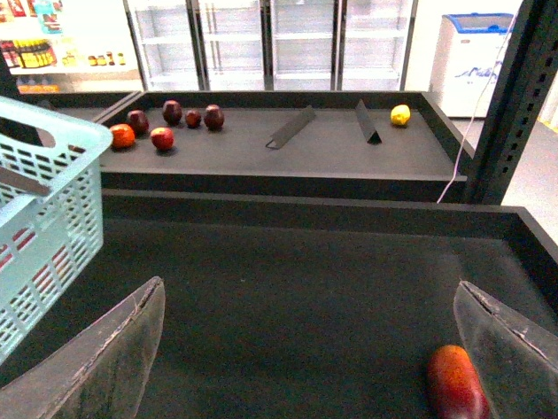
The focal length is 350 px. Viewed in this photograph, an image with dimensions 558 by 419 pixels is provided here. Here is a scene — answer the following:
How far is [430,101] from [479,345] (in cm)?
146.5

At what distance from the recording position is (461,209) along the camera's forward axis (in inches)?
29.31

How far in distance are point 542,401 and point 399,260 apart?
67.7 cm

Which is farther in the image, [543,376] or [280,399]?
[280,399]

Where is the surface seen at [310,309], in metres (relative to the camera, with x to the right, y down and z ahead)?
(0.055, 0.175, 0.613)

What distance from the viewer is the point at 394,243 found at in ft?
2.50

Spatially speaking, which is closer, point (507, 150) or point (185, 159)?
point (507, 150)

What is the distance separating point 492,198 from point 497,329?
77.9 cm

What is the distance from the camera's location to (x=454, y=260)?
712 mm

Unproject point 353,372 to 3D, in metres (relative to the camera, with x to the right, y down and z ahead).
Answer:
(0.109, 0.238, 0.510)

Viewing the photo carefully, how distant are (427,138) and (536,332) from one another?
1.24 meters

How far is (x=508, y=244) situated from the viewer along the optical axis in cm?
73.8

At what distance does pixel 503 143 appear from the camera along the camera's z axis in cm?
67.5

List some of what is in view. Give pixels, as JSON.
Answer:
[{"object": "basket", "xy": [50, 210]}]

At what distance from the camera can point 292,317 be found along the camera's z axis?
599mm

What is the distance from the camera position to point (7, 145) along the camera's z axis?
1.720ft

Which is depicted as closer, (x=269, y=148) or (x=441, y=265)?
(x=441, y=265)

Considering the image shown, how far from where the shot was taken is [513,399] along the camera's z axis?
0.254ft
